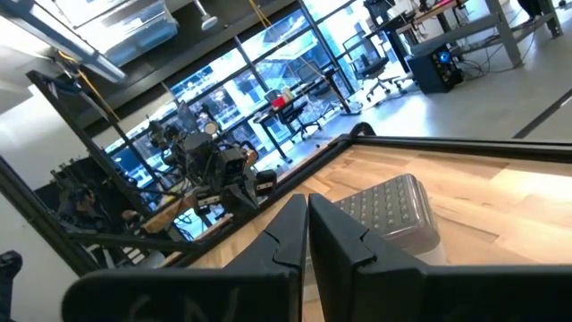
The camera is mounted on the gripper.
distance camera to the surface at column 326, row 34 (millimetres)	4251
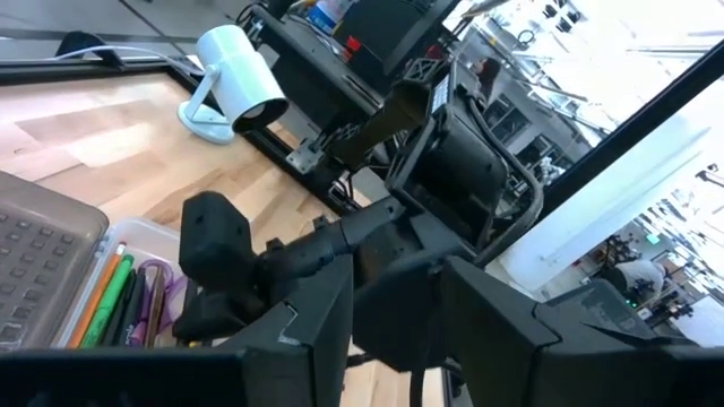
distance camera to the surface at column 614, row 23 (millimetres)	3668
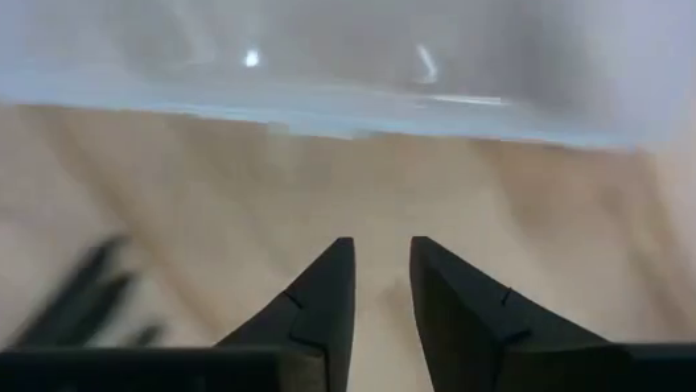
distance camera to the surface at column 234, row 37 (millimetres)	144
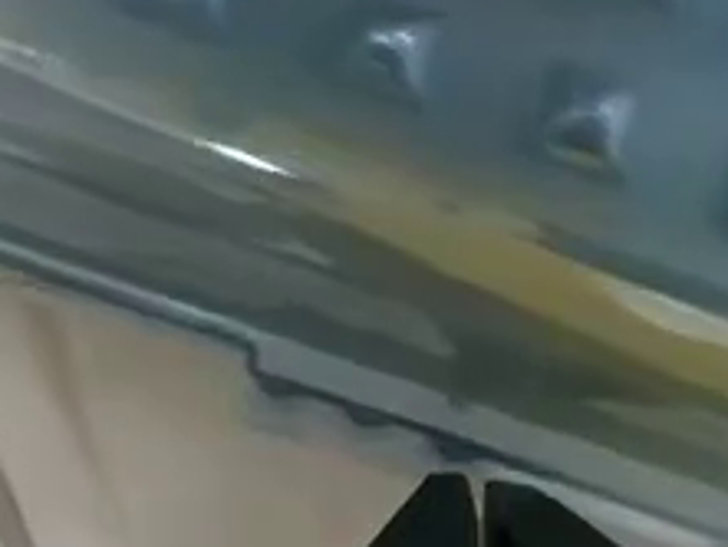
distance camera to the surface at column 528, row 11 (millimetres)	102
